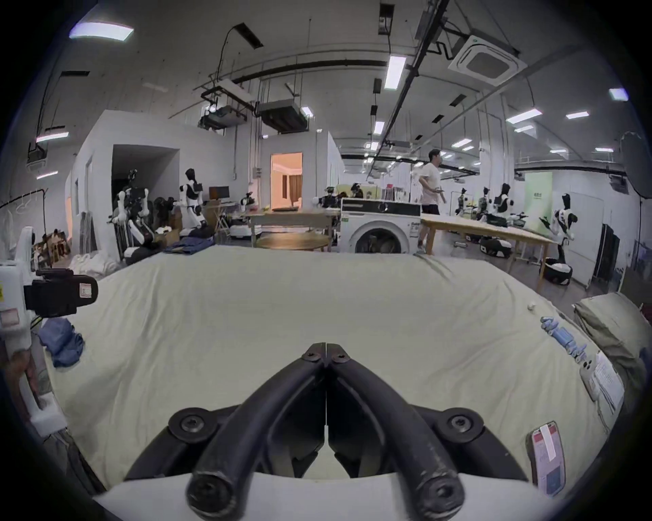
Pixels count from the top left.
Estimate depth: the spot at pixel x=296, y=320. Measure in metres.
0.432
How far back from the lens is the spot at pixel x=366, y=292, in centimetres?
56.9
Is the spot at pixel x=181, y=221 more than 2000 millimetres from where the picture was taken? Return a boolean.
true
